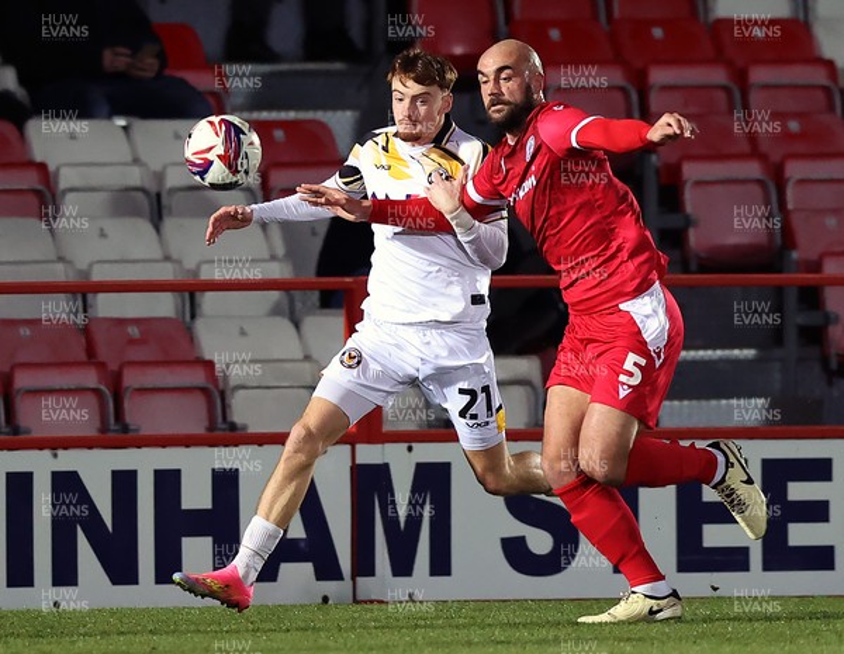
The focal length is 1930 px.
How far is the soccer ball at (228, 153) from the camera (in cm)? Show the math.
Edge pixels: (184, 152), (262, 152)
True size: about 28.3 cm
Apparent size = 262 - 184 = 78 px
Depth = focal length * true size / apparent size = 1930 * 28.3 / 78 = 700.2 cm
